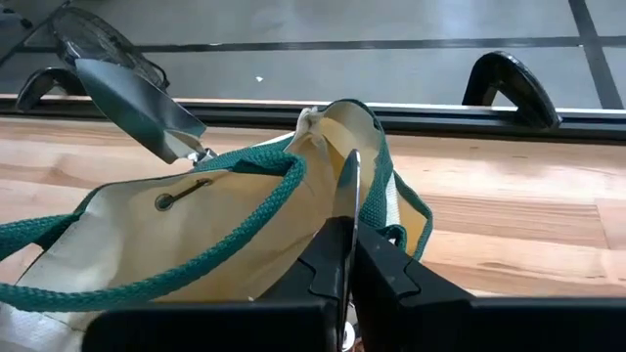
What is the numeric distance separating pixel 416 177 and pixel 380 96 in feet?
4.42

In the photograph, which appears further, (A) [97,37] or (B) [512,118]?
(A) [97,37]

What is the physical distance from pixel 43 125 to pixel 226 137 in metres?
0.27

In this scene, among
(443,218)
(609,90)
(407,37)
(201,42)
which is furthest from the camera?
(201,42)

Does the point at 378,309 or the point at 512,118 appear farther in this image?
the point at 512,118

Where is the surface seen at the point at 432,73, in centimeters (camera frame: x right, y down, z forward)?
(56.6, -51.5, 158.0)

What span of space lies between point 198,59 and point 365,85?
1.09m

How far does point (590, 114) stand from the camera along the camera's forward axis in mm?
268

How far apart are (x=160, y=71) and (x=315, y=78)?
0.92 metres

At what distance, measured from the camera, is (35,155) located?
38.8 centimetres

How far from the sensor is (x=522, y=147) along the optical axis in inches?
11.14

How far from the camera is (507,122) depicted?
0.28m

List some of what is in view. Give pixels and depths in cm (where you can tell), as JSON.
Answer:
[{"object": "metal trowel blade", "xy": [136, 97]}, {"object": "clamp", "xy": [508, 78], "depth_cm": 28.3}]

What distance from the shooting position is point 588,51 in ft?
4.79

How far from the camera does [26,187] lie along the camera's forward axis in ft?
1.19

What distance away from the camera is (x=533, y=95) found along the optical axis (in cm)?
26.4

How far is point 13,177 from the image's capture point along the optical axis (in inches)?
14.74

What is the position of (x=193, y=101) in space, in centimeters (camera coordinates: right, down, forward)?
(-15.1, -9.0, 37.8)
